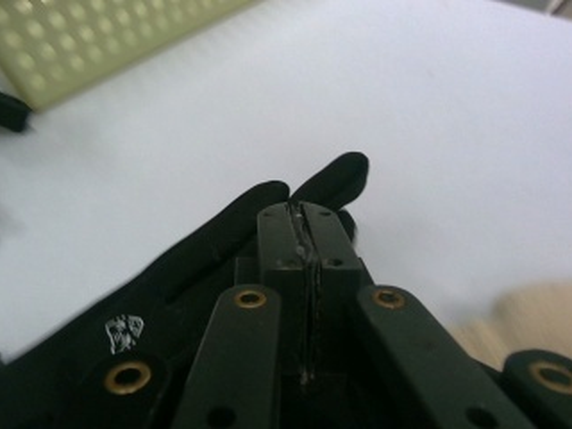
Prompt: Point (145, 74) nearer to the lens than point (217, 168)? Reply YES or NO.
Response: NO

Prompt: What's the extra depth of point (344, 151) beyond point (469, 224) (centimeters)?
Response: 3.4

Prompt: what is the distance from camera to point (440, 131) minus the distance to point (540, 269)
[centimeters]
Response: 6.0

